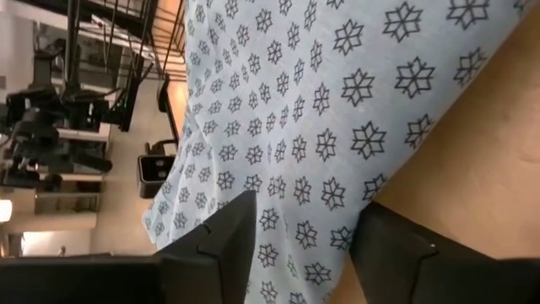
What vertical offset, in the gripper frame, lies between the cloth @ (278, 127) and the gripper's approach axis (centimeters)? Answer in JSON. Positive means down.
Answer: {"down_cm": -2}
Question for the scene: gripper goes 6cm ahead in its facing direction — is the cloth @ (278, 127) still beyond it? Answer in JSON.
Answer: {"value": false}
